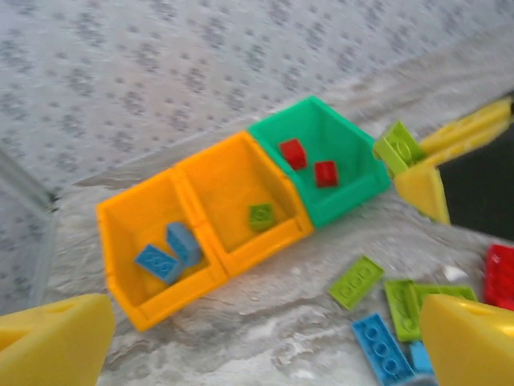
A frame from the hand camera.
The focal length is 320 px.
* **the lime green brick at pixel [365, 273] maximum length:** 65 mm
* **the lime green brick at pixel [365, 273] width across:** 32 mm
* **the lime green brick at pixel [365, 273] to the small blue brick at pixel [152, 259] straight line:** 275 mm
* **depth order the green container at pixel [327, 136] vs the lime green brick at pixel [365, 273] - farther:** the green container
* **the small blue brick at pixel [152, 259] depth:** 427 mm
